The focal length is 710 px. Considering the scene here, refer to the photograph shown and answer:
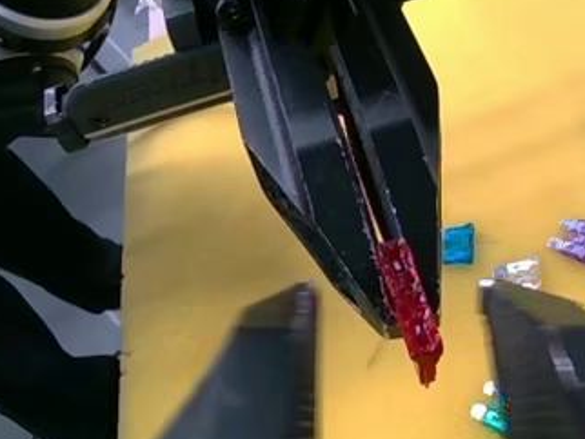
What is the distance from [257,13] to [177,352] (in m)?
0.212

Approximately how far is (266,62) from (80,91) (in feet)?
0.163

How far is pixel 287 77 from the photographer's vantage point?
12.7 cm

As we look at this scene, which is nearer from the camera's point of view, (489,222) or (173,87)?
(173,87)

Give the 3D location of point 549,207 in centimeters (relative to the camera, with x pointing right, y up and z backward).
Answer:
(10.6, 0.5, -28.9)

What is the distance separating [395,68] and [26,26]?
0.208 meters

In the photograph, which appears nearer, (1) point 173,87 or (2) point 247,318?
(2) point 247,318

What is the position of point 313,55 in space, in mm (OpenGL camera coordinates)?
(4, 30, -133)

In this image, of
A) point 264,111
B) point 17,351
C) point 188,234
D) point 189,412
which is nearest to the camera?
point 189,412

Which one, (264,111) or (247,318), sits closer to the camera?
(247,318)

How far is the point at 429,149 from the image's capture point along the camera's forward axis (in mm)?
117

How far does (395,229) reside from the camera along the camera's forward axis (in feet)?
0.357

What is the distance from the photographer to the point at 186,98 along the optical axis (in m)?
0.162

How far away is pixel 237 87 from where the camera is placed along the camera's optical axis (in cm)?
13.2

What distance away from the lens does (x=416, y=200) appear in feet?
0.363

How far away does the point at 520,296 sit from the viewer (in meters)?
0.090

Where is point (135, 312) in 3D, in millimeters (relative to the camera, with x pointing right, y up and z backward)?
(-76, -45, -345)

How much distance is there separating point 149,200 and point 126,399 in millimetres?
121

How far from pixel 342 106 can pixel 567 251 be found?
171 millimetres

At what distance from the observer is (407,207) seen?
11.0 centimetres

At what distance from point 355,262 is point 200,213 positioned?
274mm

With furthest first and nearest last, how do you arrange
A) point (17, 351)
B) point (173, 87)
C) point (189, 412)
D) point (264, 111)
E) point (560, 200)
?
1. point (17, 351)
2. point (560, 200)
3. point (173, 87)
4. point (264, 111)
5. point (189, 412)

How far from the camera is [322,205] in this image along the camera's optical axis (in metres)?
0.109
